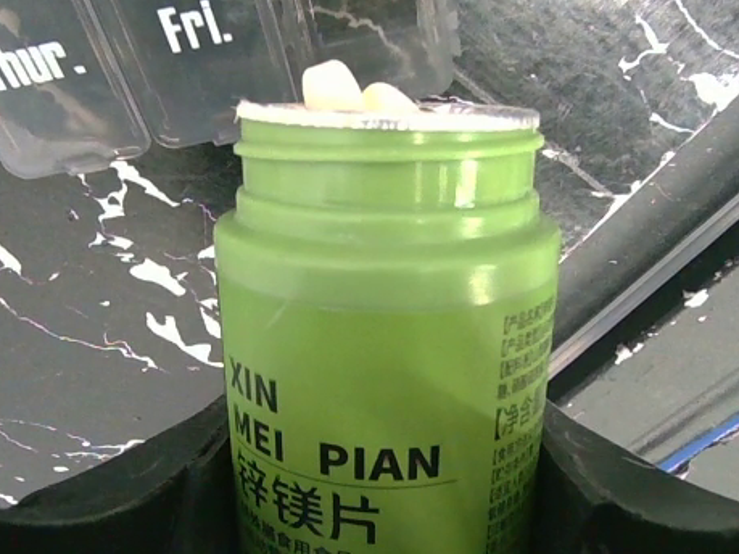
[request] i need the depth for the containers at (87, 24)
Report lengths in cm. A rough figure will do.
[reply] 10
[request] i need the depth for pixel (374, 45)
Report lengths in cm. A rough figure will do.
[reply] 13
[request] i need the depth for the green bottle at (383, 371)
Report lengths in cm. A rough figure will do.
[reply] 8
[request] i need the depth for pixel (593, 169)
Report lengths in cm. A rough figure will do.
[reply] 15
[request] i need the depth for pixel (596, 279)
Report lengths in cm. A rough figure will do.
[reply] 20
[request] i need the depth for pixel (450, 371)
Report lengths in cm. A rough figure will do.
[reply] 8
